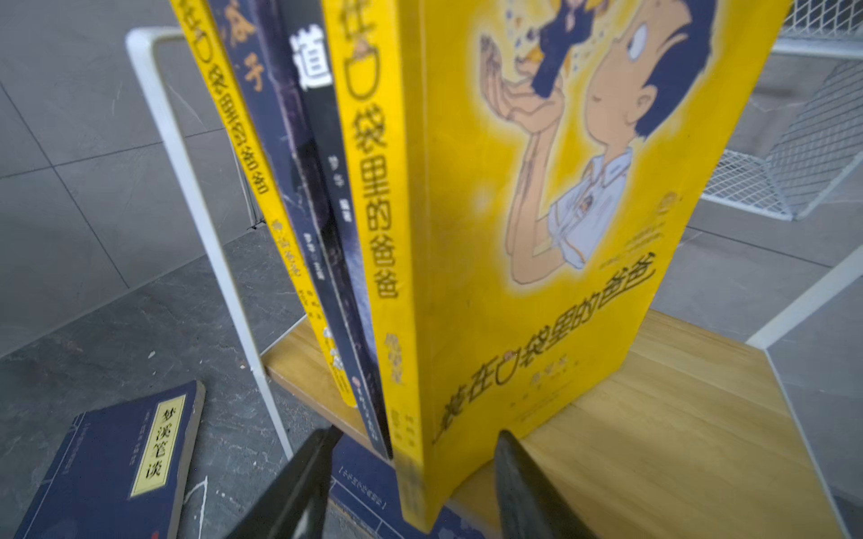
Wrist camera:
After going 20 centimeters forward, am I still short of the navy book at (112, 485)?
No.
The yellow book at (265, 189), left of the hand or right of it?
Left.
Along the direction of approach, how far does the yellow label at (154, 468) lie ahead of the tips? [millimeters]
Approx. 129 millimeters.
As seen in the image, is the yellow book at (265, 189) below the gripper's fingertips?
No.
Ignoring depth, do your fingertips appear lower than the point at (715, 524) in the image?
No.
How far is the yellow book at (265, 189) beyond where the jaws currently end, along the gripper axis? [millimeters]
Approx. 47 millimeters.
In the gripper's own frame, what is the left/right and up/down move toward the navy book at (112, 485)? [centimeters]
Left 28.9 centimeters, down 22.1 centimeters.
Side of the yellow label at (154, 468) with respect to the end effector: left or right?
Left.
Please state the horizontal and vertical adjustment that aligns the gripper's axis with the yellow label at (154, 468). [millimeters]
Left 257 millimeters, down 217 millimeters.
